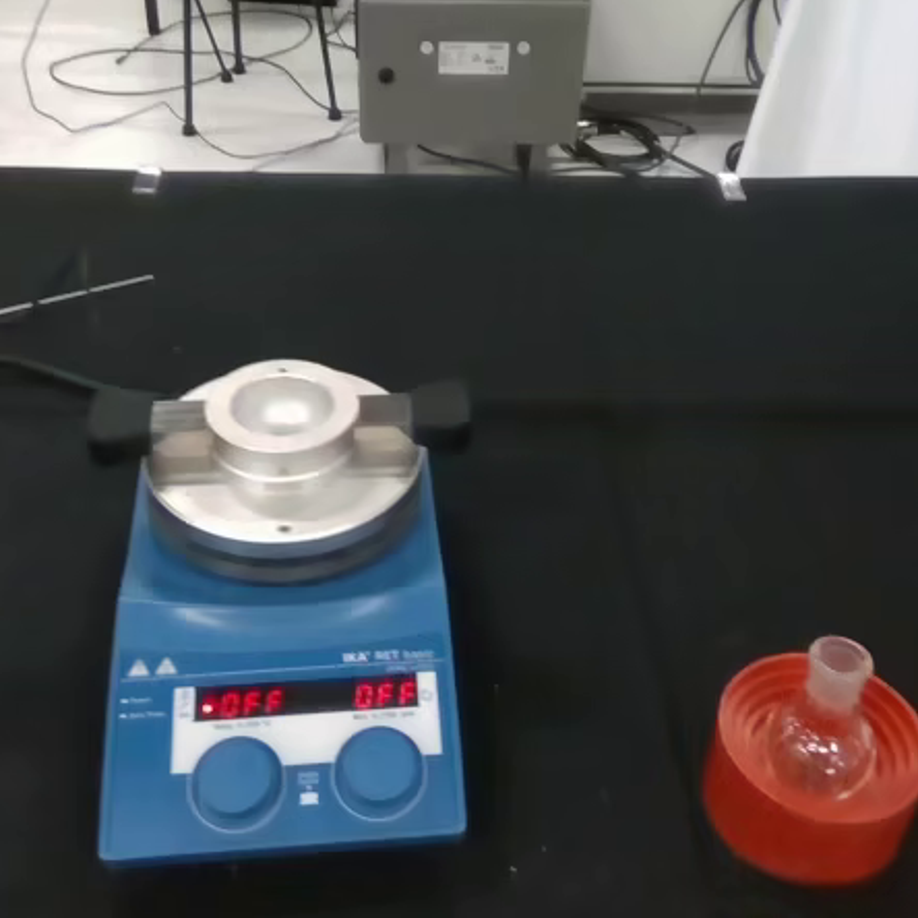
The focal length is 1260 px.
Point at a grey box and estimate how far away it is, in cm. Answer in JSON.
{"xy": [472, 52], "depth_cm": 224.5}
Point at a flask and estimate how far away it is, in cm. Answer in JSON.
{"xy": [819, 735], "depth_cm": 56.4}
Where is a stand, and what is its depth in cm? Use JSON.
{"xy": [803, 838], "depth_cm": 55.1}
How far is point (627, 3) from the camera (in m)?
2.569
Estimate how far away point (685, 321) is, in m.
0.922
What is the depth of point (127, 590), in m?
0.608
